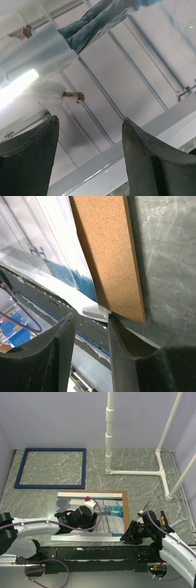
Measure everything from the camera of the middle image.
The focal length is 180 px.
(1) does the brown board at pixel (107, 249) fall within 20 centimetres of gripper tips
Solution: yes
